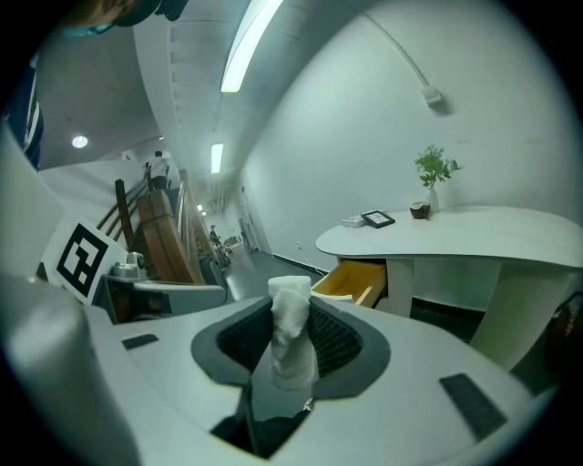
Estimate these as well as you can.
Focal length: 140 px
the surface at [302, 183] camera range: 142.8 cm
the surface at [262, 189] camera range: 232.3 cm
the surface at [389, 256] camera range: 37.2 cm
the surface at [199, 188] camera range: 335.5 cm
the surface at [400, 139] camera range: 58.3 cm
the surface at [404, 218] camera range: 58.3 cm
